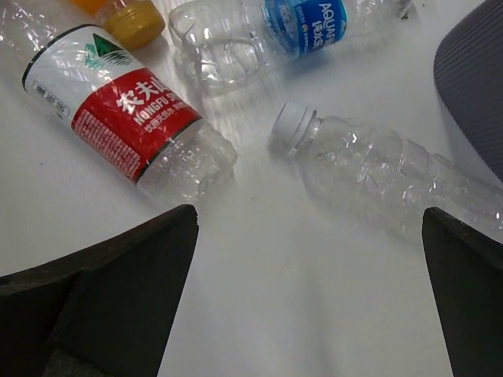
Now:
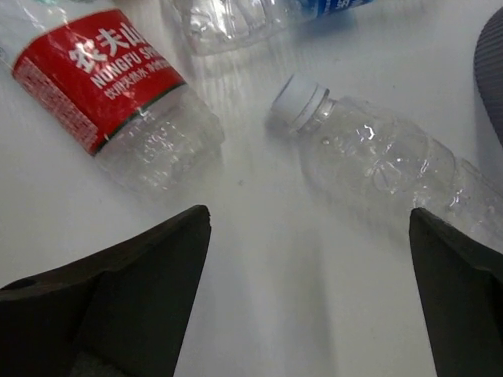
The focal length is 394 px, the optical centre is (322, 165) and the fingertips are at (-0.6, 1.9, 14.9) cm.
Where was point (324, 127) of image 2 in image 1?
[316, 142]
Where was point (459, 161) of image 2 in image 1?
[432, 155]
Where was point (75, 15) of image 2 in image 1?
[118, 74]
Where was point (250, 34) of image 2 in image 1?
[247, 77]
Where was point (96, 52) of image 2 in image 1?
[135, 99]
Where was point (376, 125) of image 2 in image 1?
[357, 131]
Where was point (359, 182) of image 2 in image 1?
[353, 188]
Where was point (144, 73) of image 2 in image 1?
[172, 111]
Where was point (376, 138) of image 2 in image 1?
[359, 141]
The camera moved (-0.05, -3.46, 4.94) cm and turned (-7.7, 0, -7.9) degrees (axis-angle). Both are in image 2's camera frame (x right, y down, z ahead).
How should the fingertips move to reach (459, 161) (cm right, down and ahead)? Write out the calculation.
In image 1: (432, 155)
Lens distortion: small
Without the rotation = (432, 155) rotated by (7.7, 0, 7.9) degrees = (437, 117)
Parallax in y = 117 - 161 = -44 px
Pixels from centre = 117 - 165 = -48 px
Depth = (focal length * move down - pixels from centre * move ahead) / parallax = (394 * (-3.46) - (-48) * 4.94) / (-44) = (-1363.24 - (-237.12)) / (-44) = -1126.12 / (-44) = 25.6 cm
Right of the camera = (x - centre x) * depth / focal length = (459 - 322) * 25.6 / 394 = 8.9 cm
Down from the camera = (y - centre y) * depth / focal length = (161 - 165) * 25.6 / 394 = -0.3 cm
Offset = (right, down, depth) - fingertips = (8.9, -0.3, 25.6) - (-0.6, 1.9, 14.9) = (9.5, -2.2, 10.7) cm
If I closed now, would that point be between the fingertips? no
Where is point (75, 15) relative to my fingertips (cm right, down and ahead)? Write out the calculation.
In image 1: (118, 74)
Lens distortion: small
Without the rotation = (118, 74) rotated by (7.7, 0, 7.9) degrees = (127, -13)
Parallax in x = 127 - 75 = 52 px
Pixels from centre = 127 - 322 = -195 px
Depth = (focal length * move right - pixels from centre * move ahead) / parallax = (394 * (-0.05) - (-195) * 4.94) / 52 = (-19.7 - (-963.3)) / 52 = 943.6 / 52 = 18.1 cm
Right of the camera: about -11.5 cm
Down from the camera: about -7.0 cm
Offset = (right, down, depth) - fingertips = (-11.5, -7.0, 18.1) - (-0.6, 1.9, 14.9) = (-10.9, -8.9, 3.2) cm
If I closed now, would that point be between the fingertips? no
